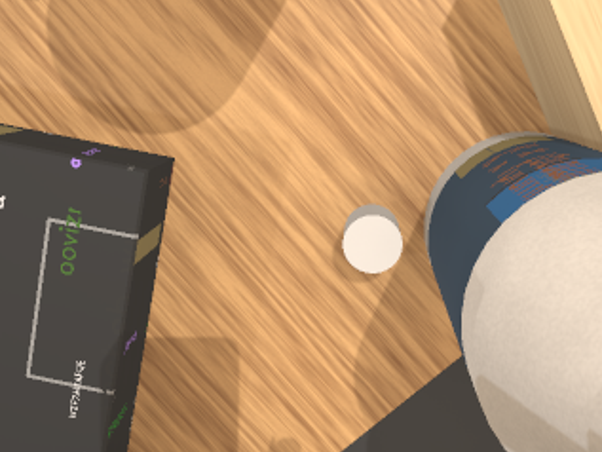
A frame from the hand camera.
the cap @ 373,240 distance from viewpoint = 21.0cm
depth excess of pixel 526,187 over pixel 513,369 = 2.7cm
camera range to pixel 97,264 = 20.4cm
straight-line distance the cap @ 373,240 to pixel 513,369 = 9.5cm
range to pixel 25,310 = 20.8cm
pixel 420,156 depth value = 22.2cm
